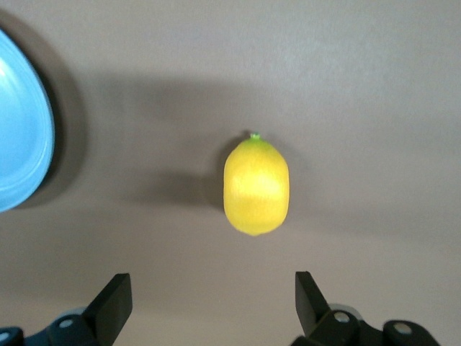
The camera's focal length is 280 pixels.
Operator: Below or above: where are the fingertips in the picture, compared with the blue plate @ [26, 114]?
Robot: Below.
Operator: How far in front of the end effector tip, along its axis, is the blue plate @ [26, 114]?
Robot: Approximately 108 mm.
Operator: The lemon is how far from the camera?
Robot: Approximately 217 mm.
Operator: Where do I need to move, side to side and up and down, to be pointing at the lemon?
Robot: 31 mm to the right, 49 mm up.
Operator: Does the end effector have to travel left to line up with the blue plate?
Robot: Yep.
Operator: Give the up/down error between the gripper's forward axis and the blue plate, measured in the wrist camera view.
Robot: 103 mm up.
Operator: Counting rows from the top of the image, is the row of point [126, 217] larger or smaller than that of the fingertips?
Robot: Smaller.
